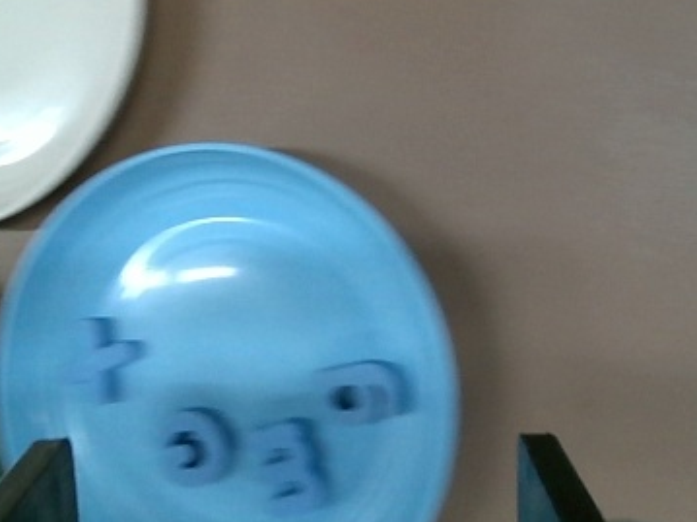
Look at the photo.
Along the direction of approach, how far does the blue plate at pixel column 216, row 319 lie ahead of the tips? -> 155 millimetres.
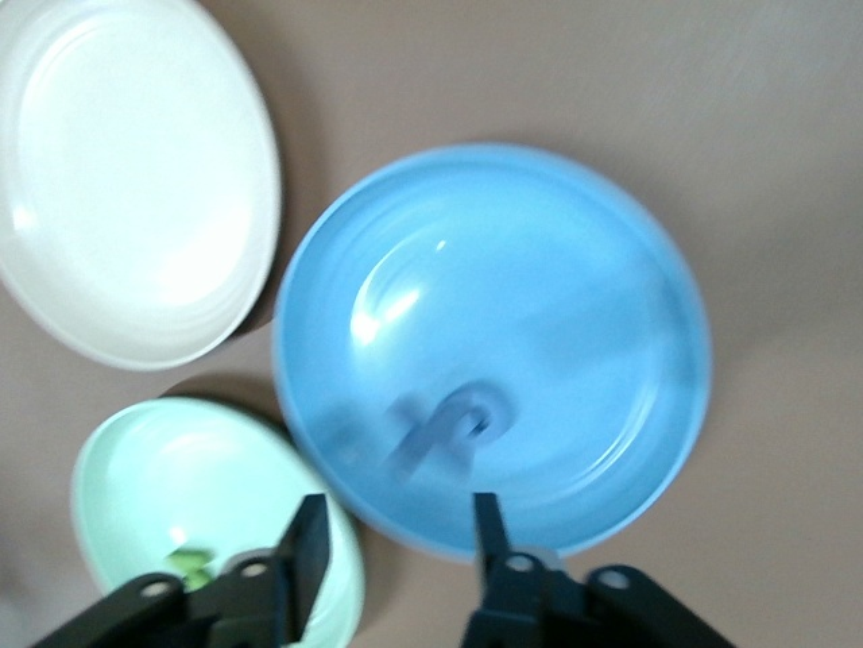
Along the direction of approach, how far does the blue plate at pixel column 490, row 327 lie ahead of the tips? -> 93 millimetres.
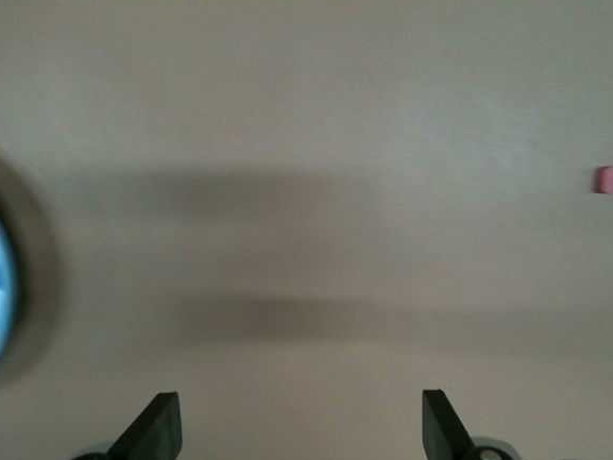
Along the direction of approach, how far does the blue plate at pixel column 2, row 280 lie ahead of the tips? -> 101 millimetres.
